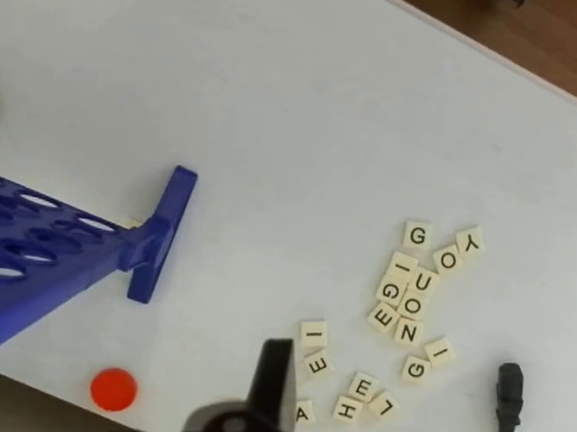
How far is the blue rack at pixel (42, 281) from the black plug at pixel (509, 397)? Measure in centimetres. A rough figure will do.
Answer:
About 33 cm.
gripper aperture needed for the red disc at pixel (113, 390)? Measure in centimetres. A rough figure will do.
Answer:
I'd put it at 3 cm.
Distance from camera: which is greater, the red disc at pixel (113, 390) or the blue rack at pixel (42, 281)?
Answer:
The red disc sits farther back.
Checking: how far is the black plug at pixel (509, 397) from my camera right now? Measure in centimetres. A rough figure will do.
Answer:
About 47 cm from the camera.
